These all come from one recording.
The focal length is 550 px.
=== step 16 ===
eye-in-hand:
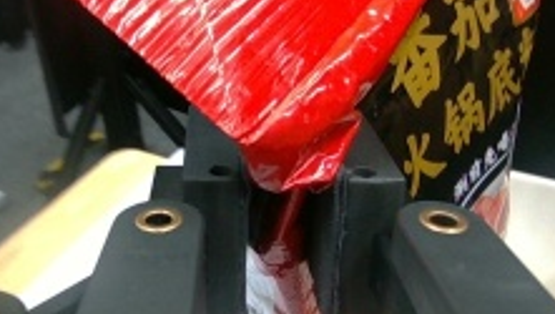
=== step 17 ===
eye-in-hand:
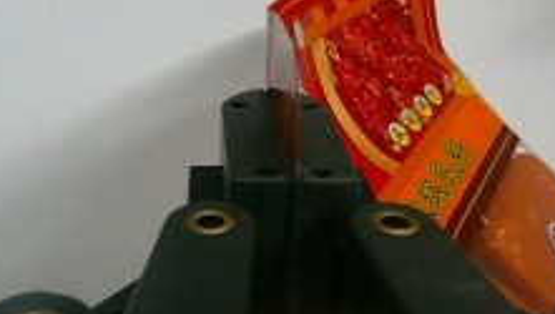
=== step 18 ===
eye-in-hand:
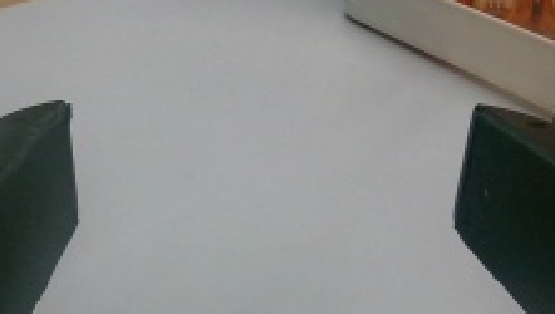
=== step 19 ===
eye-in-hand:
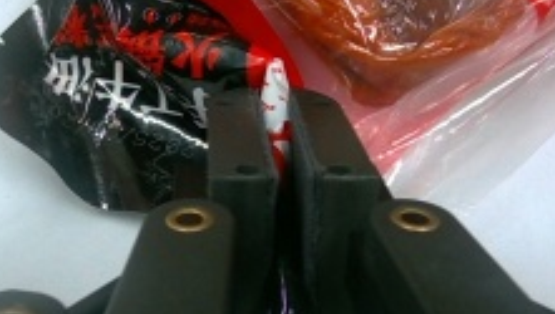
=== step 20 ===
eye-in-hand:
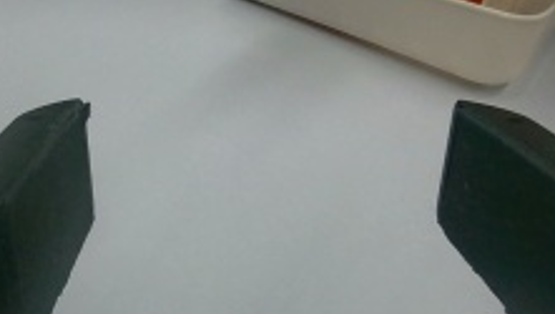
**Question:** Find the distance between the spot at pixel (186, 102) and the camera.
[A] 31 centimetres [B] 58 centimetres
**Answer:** [A]

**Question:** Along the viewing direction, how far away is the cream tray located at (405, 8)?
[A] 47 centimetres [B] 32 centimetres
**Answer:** [B]

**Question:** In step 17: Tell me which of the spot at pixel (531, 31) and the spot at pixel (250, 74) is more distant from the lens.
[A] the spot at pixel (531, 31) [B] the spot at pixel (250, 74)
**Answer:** [A]

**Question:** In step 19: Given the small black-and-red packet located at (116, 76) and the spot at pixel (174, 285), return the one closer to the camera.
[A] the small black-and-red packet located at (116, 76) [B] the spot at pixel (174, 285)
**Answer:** [B]

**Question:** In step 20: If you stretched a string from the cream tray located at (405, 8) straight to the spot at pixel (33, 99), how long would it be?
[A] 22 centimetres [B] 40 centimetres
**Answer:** [A]

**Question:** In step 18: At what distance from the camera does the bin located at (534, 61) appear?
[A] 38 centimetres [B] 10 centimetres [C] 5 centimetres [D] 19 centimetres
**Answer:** [A]

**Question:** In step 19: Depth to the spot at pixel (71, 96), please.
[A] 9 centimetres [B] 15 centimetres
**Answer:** [A]

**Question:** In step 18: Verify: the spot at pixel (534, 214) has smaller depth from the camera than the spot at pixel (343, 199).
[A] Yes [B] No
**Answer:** [A]

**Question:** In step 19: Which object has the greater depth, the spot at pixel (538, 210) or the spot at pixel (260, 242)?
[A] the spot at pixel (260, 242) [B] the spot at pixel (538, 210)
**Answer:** [B]

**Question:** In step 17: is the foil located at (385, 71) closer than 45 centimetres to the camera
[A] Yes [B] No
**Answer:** [A]

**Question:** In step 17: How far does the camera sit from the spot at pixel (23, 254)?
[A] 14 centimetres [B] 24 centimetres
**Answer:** [A]

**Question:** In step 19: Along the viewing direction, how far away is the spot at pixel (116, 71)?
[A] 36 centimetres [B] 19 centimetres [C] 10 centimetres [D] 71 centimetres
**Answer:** [C]

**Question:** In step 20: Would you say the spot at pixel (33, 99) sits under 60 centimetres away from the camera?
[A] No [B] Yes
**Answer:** [B]

